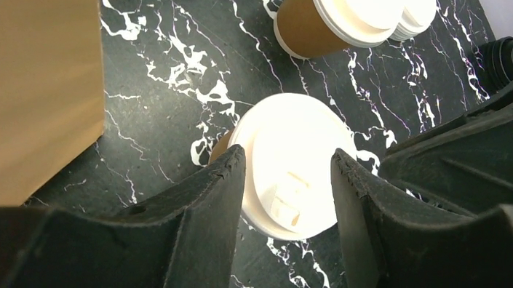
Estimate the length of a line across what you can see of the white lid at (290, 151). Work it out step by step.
Physical size ≈ 8.7 cm
Opposite edges: (267, 235), (307, 95)
Apparent size = √((307 - 267)² + (235 - 95)²) = 146 px
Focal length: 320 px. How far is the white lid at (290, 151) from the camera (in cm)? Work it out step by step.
Distance from the camera = focal length · physical size / apparent size = 320 · 8.7 / 146 = 19.1 cm
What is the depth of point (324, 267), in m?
0.30
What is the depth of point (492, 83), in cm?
51.0
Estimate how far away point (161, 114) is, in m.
0.25
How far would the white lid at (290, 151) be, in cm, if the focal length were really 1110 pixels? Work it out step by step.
Distance from the camera = focal length · physical size / apparent size = 1110 · 8.7 / 146 = 66.1 cm
